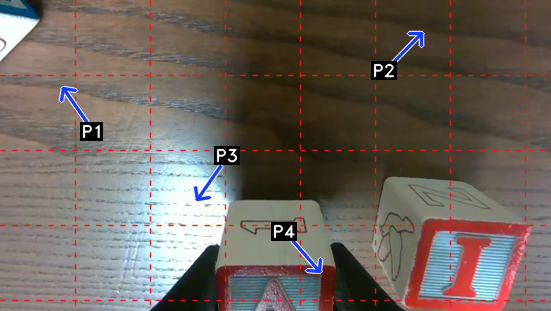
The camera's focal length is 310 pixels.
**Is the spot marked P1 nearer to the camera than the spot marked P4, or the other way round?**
the spot marked P4

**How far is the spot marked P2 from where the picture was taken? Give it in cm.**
9.7 cm

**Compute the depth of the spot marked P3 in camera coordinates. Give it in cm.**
11.3 cm

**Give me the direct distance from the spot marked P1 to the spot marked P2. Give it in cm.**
11.8 cm

